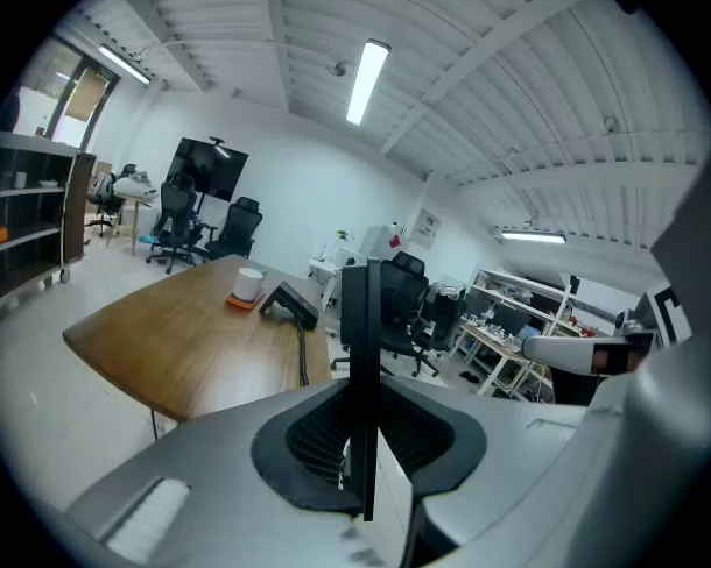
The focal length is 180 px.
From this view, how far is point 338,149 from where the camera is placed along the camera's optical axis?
7.165ft

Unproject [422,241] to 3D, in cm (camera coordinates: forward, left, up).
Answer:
(264.2, -106.2, 67.6)

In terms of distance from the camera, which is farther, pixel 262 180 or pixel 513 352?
pixel 262 180

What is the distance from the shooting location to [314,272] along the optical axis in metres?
2.513

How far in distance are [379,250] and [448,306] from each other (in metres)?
1.059

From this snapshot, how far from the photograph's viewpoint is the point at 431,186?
8.140 feet

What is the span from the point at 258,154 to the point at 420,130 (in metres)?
2.178

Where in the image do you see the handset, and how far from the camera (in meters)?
[295, 304], 0.564 meters

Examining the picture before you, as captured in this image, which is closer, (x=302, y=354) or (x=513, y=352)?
(x=302, y=354)

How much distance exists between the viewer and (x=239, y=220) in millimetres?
1982

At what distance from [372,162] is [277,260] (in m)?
2.026

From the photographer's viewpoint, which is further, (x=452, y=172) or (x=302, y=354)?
(x=452, y=172)

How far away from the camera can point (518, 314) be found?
210.8cm

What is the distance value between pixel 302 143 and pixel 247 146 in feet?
2.582

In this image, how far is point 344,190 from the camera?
2350 millimetres

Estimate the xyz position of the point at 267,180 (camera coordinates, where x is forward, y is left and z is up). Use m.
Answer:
(2.068, 1.210, 1.417)

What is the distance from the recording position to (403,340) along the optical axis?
4.396 ft

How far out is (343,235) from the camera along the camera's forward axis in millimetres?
2030
